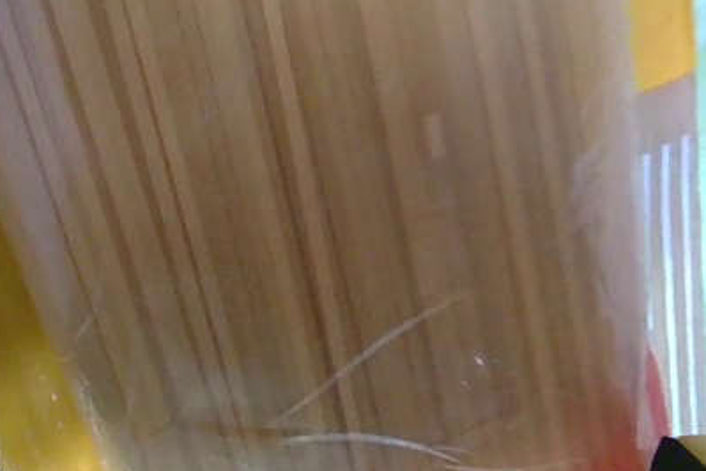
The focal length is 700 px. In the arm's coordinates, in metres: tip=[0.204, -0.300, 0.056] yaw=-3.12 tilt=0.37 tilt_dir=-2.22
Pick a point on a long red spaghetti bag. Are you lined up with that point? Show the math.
Long red spaghetti bag: pixel (305, 227)
Going straight down, the gripper lands at: (312, 425)
Offset right in the picture: about -0.003 m
Offset up in the picture: about 0.030 m
Picture right, in the arm's axes = (cos(yaw), sin(yaw)) = (cos(-3.12), sin(-3.12)) = (-1.000, -0.022)
Picture up, in the arm's axes = (-sin(yaw), cos(yaw)) = (0.022, -1.000)
Move = offset right * picture right + offset up * picture up = -0.003 * (-1.000, -0.022) + 0.030 * (0.022, -1.000) = (0.004, -0.030) m
New position = tip + move = (0.204, -0.300) + (0.004, -0.030) = (0.208, -0.330) m
Distance to move = sqrt(0.004^2 + (-0.030)^2) = 0.030 m
Lined up (within 0.02 m)? 0.030 >= 0.02, so no
